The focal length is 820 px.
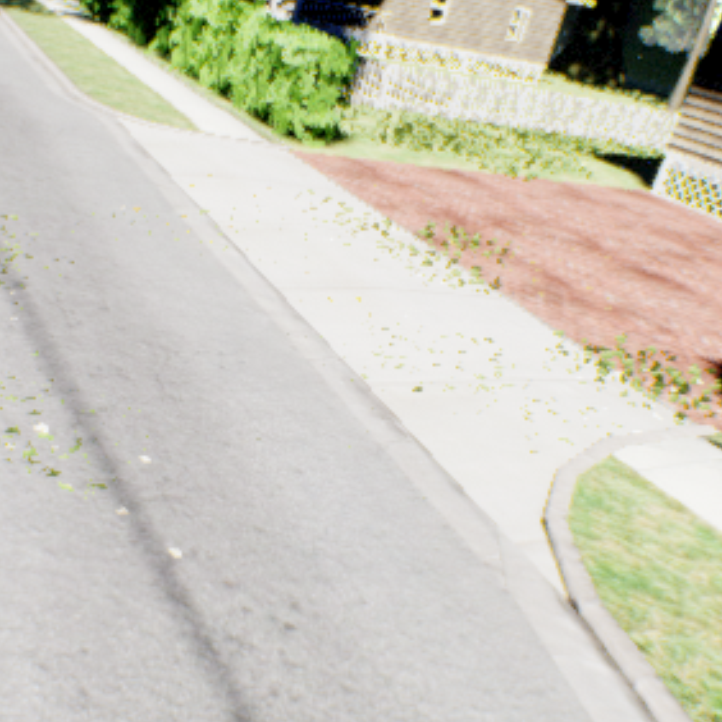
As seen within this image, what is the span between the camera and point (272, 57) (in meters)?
16.4

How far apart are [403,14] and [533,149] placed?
2059 cm

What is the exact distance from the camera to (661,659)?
16.4 ft

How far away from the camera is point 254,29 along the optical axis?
56.5 feet

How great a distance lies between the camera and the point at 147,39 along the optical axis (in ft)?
83.7

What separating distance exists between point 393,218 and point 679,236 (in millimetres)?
6891

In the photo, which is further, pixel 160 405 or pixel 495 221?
pixel 495 221

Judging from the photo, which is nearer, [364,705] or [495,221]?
[364,705]

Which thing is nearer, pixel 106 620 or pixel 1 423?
pixel 106 620

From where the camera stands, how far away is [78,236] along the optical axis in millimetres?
8867

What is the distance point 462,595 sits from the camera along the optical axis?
514 centimetres

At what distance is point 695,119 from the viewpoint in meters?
19.8

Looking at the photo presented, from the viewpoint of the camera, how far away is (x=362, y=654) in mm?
4454

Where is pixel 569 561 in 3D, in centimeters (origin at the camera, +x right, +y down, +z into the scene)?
(132, 131, 563)

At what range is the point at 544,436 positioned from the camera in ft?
24.0

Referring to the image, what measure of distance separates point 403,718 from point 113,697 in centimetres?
142

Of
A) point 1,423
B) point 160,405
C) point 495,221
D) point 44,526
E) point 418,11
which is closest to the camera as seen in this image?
point 44,526

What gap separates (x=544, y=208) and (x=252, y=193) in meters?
6.68

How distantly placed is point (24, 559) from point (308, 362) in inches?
140

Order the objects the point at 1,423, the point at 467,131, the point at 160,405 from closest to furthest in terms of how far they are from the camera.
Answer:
1. the point at 1,423
2. the point at 160,405
3. the point at 467,131

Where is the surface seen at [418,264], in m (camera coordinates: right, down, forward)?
(0.70, -1.28, 10.98)

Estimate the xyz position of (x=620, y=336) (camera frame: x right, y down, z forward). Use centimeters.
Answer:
(301, -30, 1024)

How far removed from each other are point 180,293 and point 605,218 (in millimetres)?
11065
